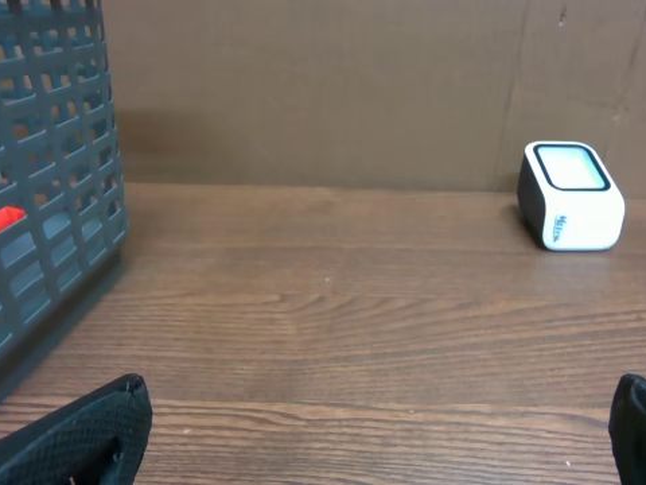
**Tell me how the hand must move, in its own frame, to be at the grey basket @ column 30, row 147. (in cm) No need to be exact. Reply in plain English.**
Looks like 22cm left, 1cm up and 20cm forward.

